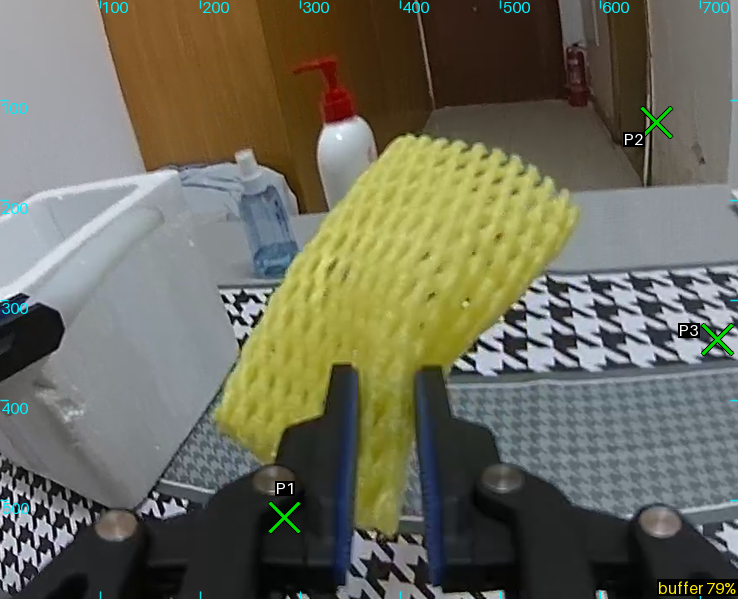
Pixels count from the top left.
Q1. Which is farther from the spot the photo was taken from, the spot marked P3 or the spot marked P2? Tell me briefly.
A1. My answer is the spot marked P2.

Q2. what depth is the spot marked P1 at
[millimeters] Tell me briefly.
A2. Depth: 76 mm.

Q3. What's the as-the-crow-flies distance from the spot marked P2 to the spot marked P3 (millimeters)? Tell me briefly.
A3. Roughly 1867 mm in a straight line.

